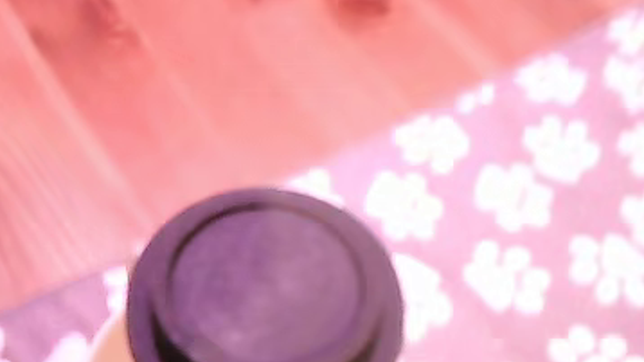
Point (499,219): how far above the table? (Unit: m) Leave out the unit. 0.00
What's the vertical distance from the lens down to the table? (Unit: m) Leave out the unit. 0.26
